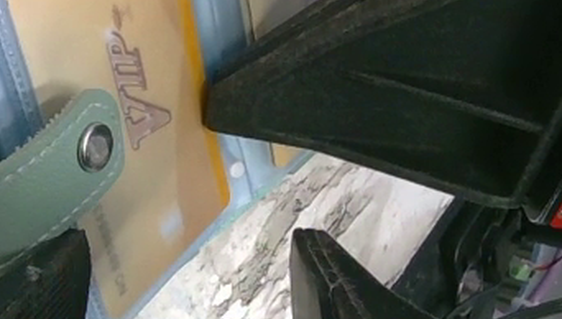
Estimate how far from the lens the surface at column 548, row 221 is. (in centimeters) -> 17.5 centimeters.
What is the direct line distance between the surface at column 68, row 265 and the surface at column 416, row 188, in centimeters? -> 22.1 centimeters.
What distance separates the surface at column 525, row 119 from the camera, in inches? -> 6.6 inches.
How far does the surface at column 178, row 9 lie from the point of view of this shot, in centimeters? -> 16.6 centimeters.
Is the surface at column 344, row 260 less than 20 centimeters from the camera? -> Yep.
